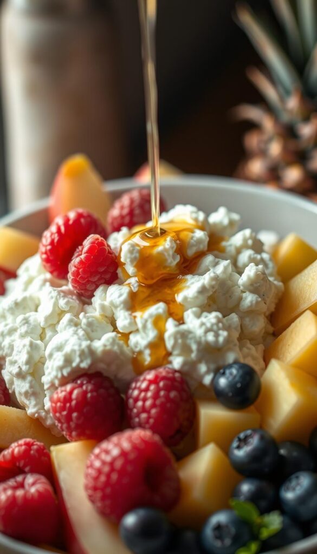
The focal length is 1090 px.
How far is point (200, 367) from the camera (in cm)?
28.8
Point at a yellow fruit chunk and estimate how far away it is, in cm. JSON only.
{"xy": [203, 486], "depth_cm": 26.9}
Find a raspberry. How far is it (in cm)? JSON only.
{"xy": [131, 474], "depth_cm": 26.0}
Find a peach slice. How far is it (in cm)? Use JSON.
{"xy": [78, 189], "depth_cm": 37.4}
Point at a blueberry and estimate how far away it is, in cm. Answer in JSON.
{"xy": [237, 386], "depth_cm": 27.8}
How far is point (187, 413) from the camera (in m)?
0.282
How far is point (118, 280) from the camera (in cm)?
31.2
